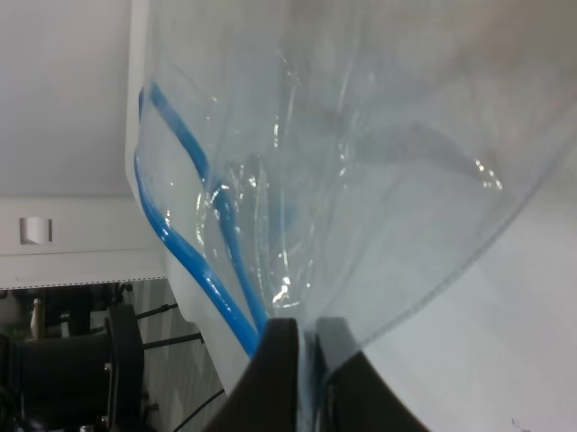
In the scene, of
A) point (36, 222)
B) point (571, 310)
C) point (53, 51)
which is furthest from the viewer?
point (36, 222)

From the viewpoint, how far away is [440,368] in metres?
0.171

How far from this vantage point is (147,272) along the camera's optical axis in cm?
176.4

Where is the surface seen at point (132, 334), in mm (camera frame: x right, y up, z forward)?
(-174, -130, 617)

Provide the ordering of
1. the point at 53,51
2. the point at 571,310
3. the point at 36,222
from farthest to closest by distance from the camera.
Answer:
1. the point at 36,222
2. the point at 53,51
3. the point at 571,310

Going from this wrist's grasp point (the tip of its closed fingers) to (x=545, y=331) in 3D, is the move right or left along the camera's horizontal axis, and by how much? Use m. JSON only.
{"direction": "right", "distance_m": 0.059}

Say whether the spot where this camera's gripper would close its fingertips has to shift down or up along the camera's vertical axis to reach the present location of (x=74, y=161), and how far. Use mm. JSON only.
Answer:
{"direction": "up", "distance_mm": 137}

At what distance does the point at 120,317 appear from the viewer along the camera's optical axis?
638 millimetres

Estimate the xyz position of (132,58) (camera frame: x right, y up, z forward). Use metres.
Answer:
(-0.234, 0.245, 0.834)

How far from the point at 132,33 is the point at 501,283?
2.577ft

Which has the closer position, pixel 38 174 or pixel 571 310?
pixel 571 310

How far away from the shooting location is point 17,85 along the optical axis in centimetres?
85.7

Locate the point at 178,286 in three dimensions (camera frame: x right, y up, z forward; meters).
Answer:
(-0.116, -0.072, 0.585)

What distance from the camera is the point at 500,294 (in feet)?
0.491

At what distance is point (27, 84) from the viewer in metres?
0.860

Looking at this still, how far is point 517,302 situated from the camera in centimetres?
14.3

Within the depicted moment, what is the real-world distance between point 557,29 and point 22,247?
166.6cm

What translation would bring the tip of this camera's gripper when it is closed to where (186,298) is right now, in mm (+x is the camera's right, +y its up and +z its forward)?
(-107, -50, 436)

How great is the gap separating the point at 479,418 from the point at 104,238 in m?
1.618

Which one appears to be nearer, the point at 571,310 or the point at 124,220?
the point at 571,310

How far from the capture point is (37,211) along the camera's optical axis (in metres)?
1.535

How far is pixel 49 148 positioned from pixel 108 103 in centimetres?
14.2

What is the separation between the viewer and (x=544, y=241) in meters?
0.136

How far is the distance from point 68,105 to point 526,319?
90.1 cm

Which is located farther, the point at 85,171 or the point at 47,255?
the point at 47,255

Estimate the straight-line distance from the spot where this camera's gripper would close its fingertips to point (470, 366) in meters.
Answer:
0.063
